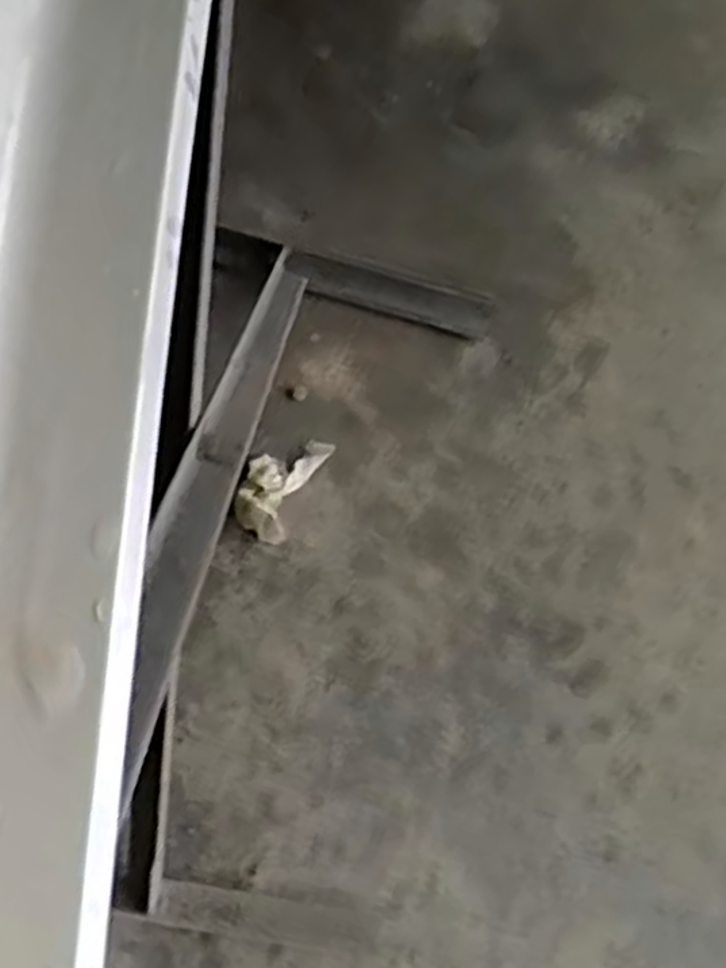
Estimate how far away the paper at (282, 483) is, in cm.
135.9
